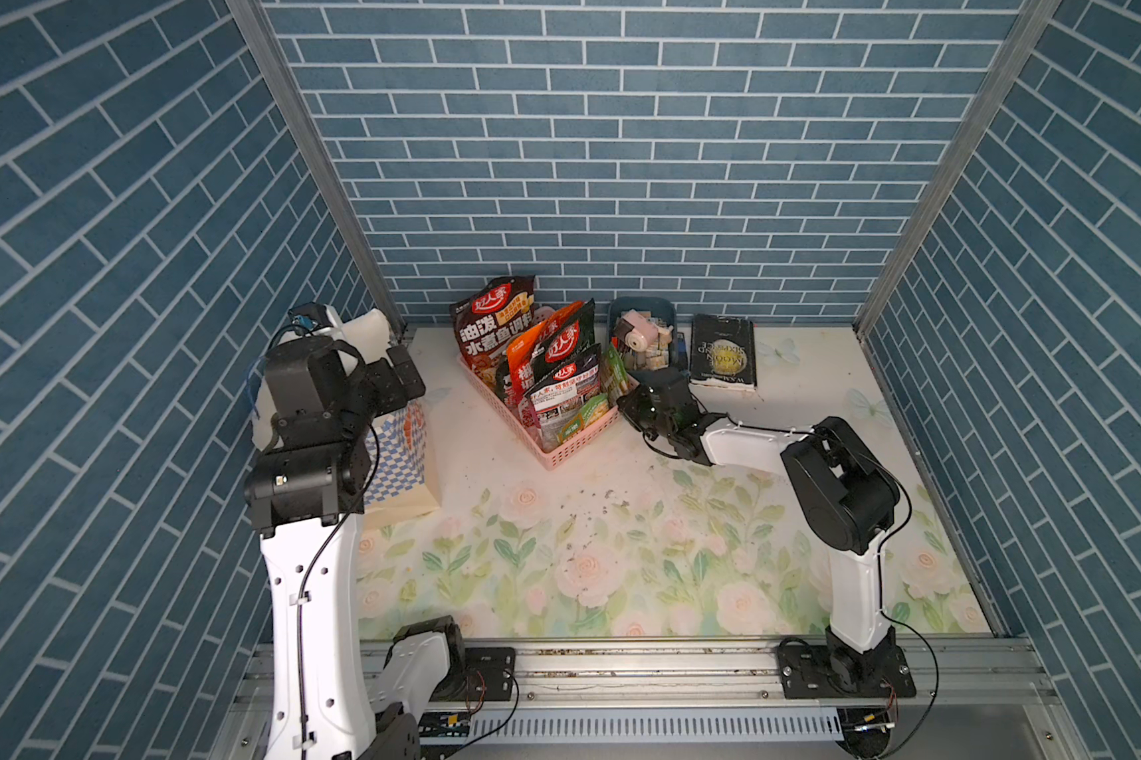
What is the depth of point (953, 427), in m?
0.954
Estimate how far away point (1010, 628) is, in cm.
82.7
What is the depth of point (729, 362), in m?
1.147
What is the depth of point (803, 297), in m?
1.218
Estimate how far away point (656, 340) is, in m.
1.170
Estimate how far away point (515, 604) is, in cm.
82.3
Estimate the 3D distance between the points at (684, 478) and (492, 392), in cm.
42.4
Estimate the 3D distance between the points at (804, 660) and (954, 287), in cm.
73.9
